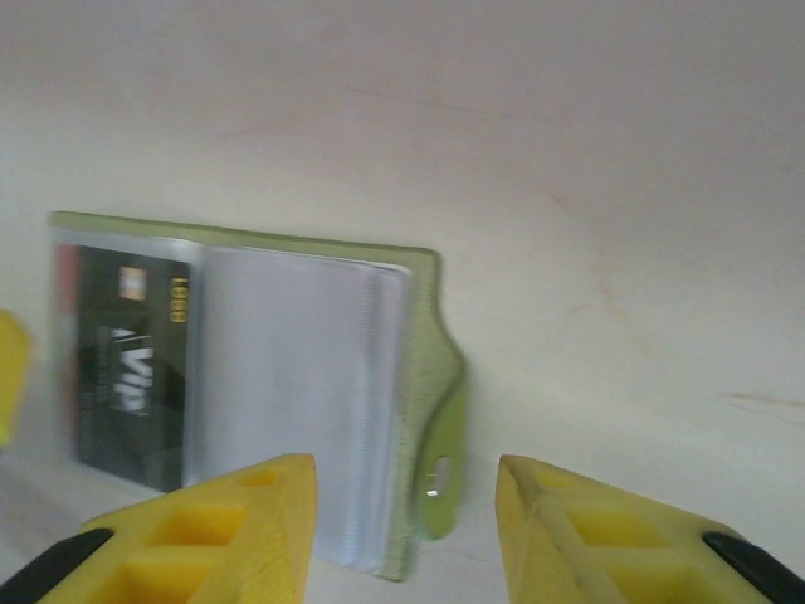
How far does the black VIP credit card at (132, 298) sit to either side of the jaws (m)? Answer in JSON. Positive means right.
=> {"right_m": -0.101}
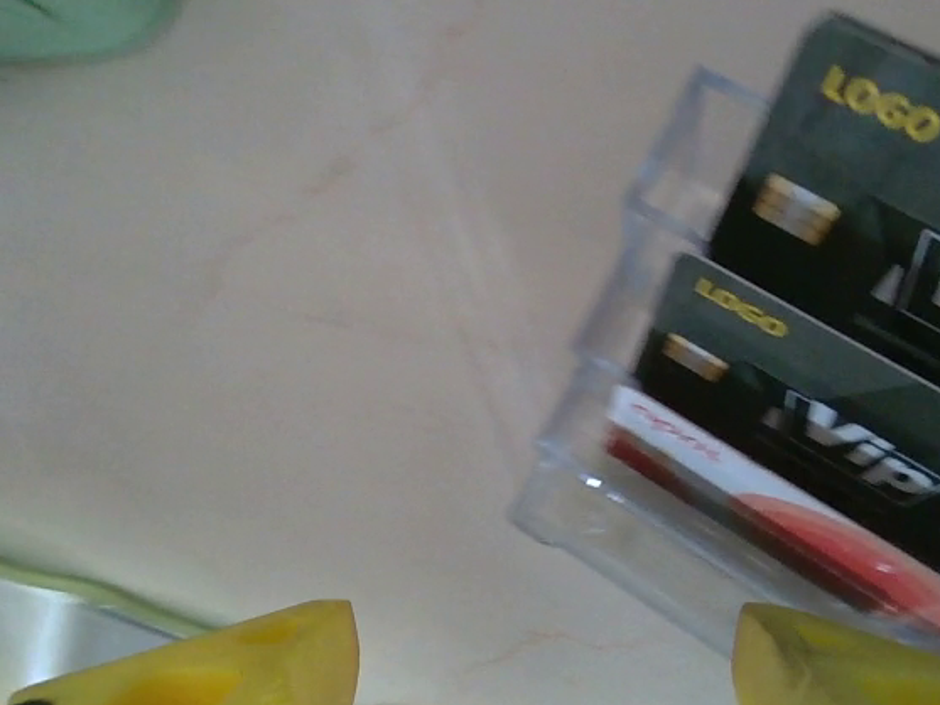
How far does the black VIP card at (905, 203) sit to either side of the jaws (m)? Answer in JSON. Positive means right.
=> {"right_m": 0.050}
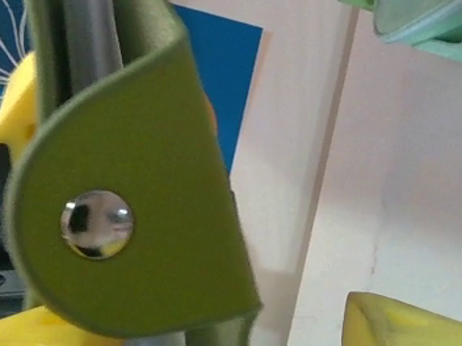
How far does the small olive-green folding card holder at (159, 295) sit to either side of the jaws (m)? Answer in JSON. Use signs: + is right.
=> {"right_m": -0.010}
